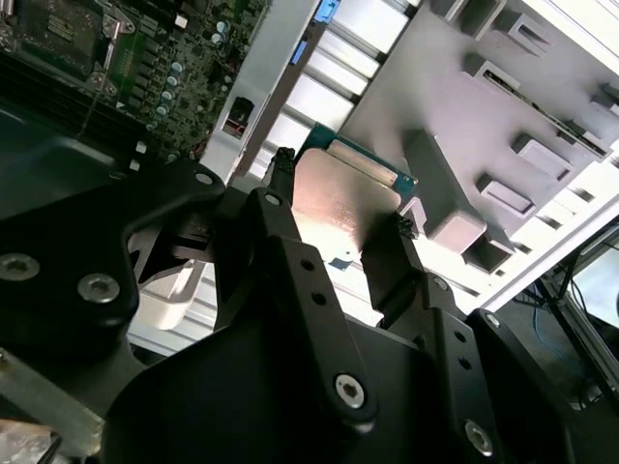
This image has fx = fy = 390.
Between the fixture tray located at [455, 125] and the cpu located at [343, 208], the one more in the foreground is the cpu.
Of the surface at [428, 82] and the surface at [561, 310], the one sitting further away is the surface at [561, 310].
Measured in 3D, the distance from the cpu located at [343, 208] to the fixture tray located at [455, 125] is 24.3 cm.
